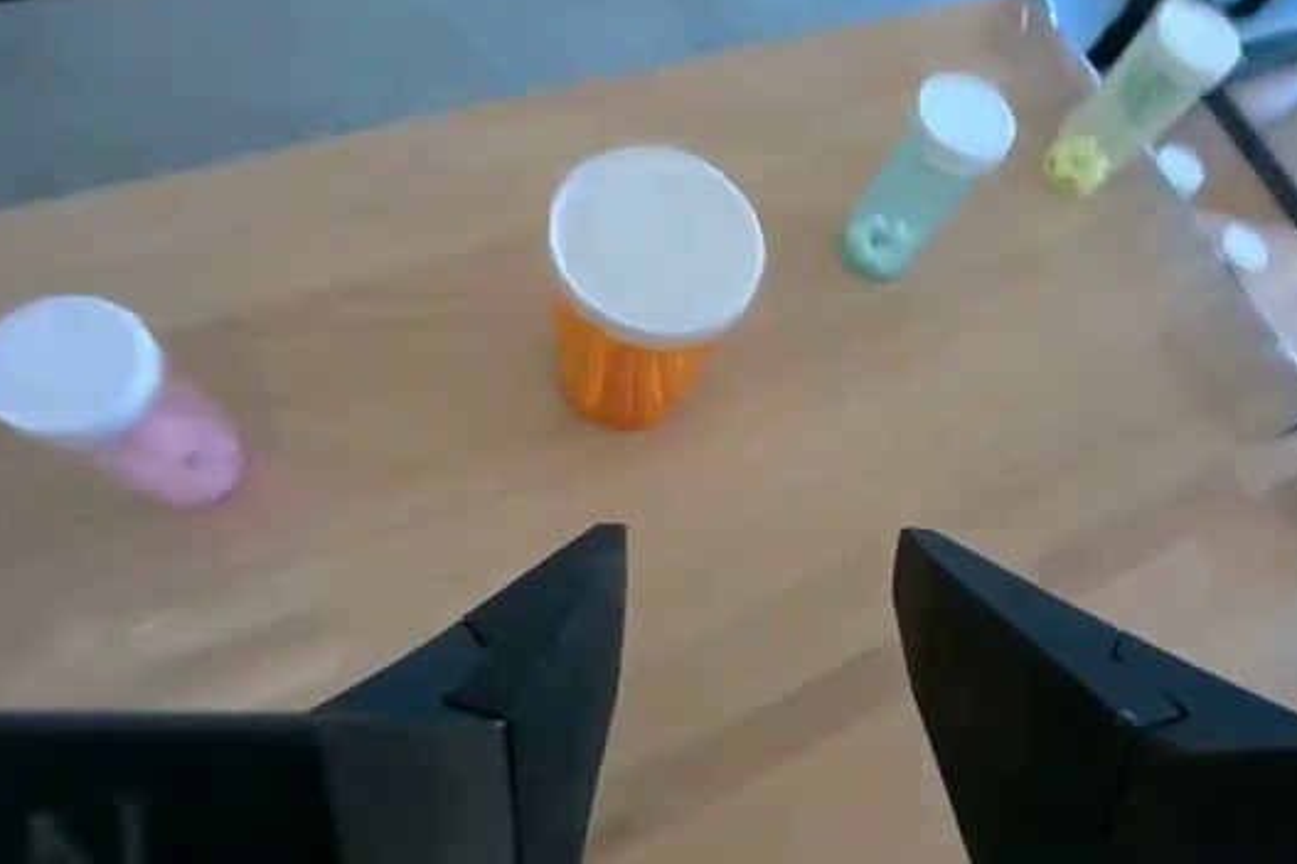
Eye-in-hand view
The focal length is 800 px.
### check: width of the white cap @ <653, 227> < 1 in? Yes or no?
no

